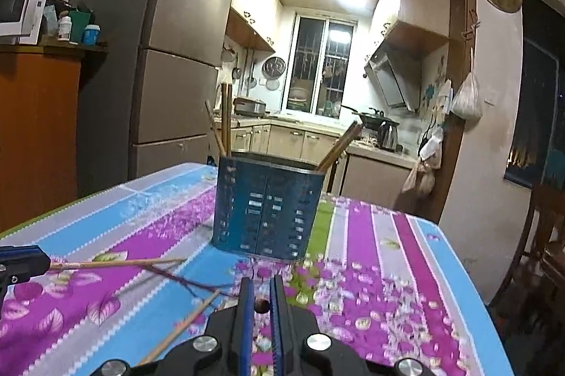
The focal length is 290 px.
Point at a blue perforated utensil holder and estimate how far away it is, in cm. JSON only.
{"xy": [266, 197], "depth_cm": 40.5}
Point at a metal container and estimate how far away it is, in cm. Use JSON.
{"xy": [245, 106], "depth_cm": 307.2}
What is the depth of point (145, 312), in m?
0.293
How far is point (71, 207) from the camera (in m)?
0.493
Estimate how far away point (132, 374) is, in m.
0.066
